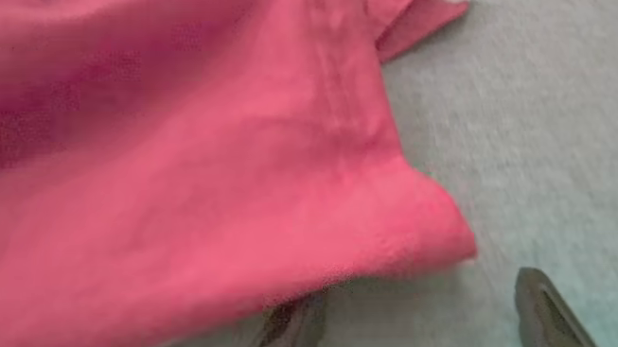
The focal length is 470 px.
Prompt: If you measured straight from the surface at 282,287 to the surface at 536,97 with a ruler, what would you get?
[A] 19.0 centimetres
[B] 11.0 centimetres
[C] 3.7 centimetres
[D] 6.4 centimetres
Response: [B] 11.0 centimetres

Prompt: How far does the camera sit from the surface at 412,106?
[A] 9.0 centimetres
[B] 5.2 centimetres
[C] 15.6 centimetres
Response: [C] 15.6 centimetres

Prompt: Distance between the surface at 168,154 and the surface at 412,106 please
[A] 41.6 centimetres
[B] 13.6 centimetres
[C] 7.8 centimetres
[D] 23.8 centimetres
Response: [C] 7.8 centimetres

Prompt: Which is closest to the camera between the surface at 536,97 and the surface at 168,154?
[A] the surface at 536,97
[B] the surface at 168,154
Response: [B] the surface at 168,154

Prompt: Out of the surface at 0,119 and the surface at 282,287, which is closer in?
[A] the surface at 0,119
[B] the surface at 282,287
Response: [B] the surface at 282,287

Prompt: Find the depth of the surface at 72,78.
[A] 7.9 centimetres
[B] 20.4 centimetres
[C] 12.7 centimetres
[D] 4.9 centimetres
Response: [C] 12.7 centimetres

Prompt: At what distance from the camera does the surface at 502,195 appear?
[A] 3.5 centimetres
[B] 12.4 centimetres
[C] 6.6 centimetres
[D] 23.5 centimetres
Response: [B] 12.4 centimetres

